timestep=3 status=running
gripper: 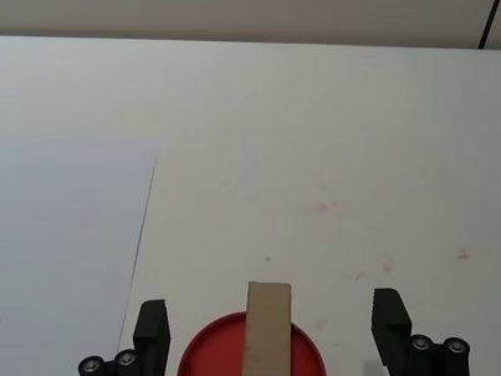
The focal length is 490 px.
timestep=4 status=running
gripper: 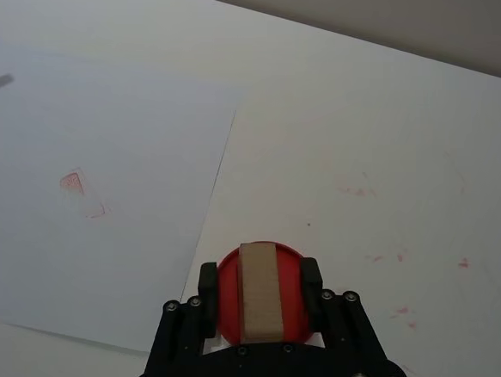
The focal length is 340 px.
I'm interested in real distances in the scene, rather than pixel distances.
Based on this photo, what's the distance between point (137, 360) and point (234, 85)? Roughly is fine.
Roughly 21 cm.
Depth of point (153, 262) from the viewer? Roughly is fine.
Roughly 21 cm.
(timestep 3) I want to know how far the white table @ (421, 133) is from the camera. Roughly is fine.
Roughly 33 cm.
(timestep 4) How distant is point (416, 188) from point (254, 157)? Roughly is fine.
Roughly 12 cm.
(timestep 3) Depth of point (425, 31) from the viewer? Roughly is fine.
Roughly 41 cm.
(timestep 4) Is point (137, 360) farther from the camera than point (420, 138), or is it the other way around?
Point (420, 138).
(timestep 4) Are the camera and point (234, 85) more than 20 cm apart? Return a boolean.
True
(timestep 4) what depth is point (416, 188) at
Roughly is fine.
Roughly 25 cm.
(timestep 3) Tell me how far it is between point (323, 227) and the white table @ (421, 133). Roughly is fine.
Roughly 11 cm.
